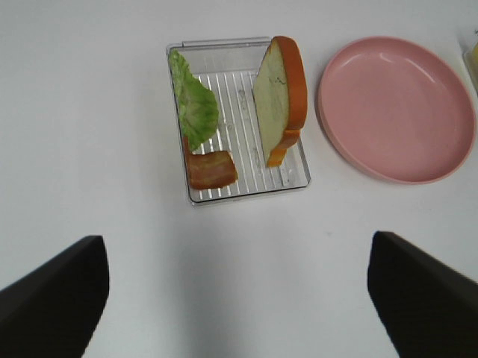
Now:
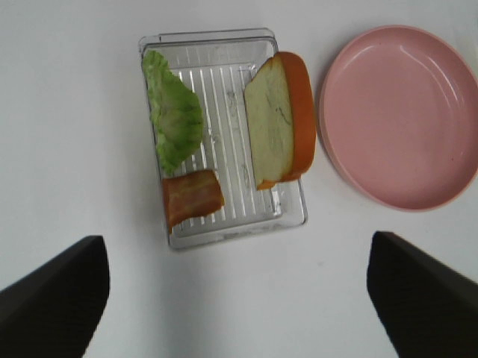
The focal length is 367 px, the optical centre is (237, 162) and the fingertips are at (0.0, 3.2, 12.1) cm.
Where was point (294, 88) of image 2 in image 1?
[287, 55]
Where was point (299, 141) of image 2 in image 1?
[293, 96]
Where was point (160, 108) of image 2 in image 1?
[183, 99]
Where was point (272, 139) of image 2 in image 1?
[274, 108]
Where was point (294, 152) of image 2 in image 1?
[290, 105]
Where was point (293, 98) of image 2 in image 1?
[286, 61]
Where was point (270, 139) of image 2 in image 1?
[273, 111]
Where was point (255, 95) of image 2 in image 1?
[261, 84]
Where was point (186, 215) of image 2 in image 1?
[205, 185]
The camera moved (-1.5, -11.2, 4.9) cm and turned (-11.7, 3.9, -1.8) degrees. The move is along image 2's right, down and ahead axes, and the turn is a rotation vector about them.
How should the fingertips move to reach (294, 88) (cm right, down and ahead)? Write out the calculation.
Same point in image 1: (287, 55)
Lens distortion: small
Without the rotation = (287, 55) rotated by (11.7, -3.9, 1.8) degrees = (270, -30)
Disparity in y = -30 - 88 = -118 px
Pixels from centre = -30 - 162 = -192 px
Depth = (focal length · move down - pixels from centre · move ahead) / disparity = (367 · (-11.2) - (-192) · 4.9) / (-118) = (-4110.4 - (-940.8)) / (-118) = -3169.6 / (-118) = 26.9 cm
Right of the camera = (x - centre x) · depth / focal length = (294 - 237) · 26.9 / 367 = 4.2 cm
Down from the camera = (y - centre y) · depth / focal length = (88 - 162) · 26.9 / 367 = -5.4 cm
Offset = (right, down, depth) - fingertips = (4.2, -5.4, 26.9) - (0.0, 3.2, 12.1) = (4.2, -8.6, 14.8) cm
Between the fingers? no
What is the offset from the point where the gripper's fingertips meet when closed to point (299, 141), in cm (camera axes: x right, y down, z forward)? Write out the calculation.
Same point in image 1: (293, 96)
Lens distortion: small
Without the rotation = (293, 96) rotated by (11.7, -3.9, 1.8) degrees = (274, 17)
Disparity in y = 17 - 141 = -124 px
Pixels from centre = 17 - 162 = -145 px
Depth = (focal length · move down - pixels from centre · move ahead) / disparity = (367 · (-11.2) - (-145) · 4.9) / (-124) = (-4110.4 - (-710.5)) / (-124) = -3399.9 / (-124) = 27.4 cm
Right of the camera = (x - centre x) · depth / focal length = (299 - 237) · 27.4 / 367 = 4.6 cm
Down from the camera = (y - centre y) · depth / focal length = (141 - 162) · 27.4 / 367 = -1.6 cm
Offset = (right, down, depth) - fingertips = (4.6, -1.6, 27.4) - (0.0, 3.2, 12.1) = (4.6, -4.8, 15.3) cm
Between the fingers? no
